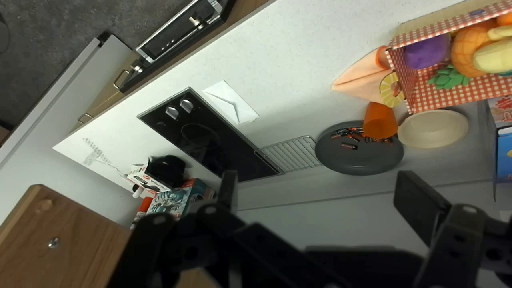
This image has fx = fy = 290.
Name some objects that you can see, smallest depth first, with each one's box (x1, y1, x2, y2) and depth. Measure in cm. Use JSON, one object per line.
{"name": "wooden board", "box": [0, 185, 130, 288], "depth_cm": 25.2}
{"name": "orange toy pumpkin", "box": [451, 26, 492, 78], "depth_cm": 50.2}
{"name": "purple toy vegetable", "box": [404, 34, 450, 70], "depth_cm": 53.9}
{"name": "red checkered box", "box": [386, 0, 512, 114], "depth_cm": 62.7}
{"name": "orange cloth napkin", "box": [332, 46, 392, 104], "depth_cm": 67.7}
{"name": "orange cup", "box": [363, 102, 398, 139], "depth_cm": 71.1}
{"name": "white envelope", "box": [202, 80, 259, 124], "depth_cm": 89.3}
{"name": "dark gray plate", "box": [315, 121, 404, 176], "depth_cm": 91.7}
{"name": "black electric cooktop", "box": [138, 88, 282, 182], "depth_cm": 99.8}
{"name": "metal wire rack", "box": [255, 136, 322, 172], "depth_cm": 102.1}

